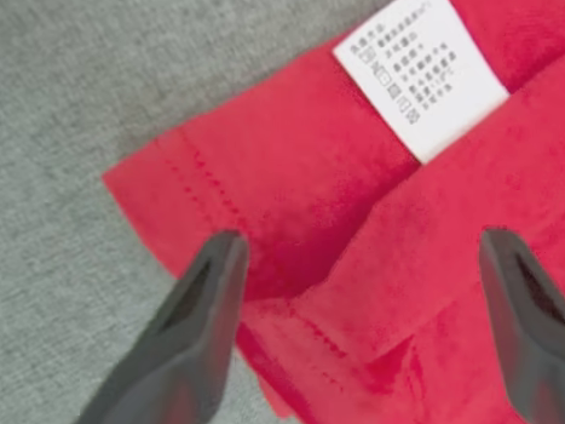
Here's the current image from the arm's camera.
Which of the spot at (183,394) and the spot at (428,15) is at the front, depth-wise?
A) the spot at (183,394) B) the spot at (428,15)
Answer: A
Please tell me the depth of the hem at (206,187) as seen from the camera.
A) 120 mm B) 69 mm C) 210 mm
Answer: A
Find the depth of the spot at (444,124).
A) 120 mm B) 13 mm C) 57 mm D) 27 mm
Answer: A
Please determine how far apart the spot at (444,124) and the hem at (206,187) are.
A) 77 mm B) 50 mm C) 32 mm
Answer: B
